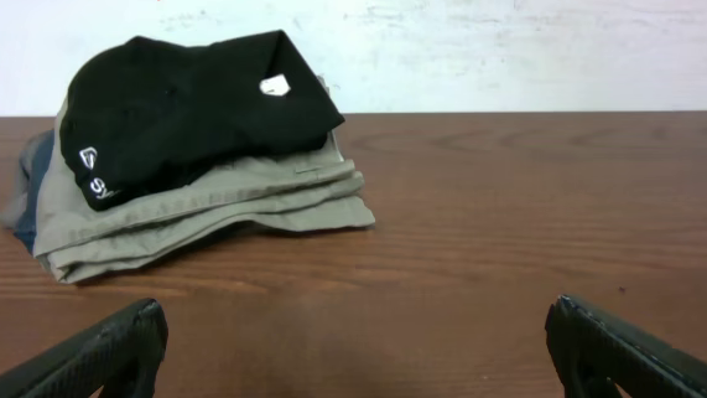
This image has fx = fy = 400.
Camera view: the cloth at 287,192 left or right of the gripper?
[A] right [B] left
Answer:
B
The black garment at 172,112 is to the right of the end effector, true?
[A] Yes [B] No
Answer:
B
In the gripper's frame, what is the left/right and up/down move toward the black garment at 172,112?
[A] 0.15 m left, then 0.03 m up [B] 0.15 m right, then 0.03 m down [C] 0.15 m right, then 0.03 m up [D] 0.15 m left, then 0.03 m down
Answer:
D
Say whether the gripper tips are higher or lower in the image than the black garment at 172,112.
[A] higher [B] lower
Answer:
B
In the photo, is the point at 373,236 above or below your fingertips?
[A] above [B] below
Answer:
A
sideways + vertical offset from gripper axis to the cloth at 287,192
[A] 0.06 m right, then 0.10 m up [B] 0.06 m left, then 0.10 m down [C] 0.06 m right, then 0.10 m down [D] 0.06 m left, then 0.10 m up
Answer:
B
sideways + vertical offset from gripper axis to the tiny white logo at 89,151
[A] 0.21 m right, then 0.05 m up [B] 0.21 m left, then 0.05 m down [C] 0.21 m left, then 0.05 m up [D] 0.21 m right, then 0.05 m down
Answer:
B
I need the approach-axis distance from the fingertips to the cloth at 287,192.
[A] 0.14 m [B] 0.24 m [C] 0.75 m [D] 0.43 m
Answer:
B
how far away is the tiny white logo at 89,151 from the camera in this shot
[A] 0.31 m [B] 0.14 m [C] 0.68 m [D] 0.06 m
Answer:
A
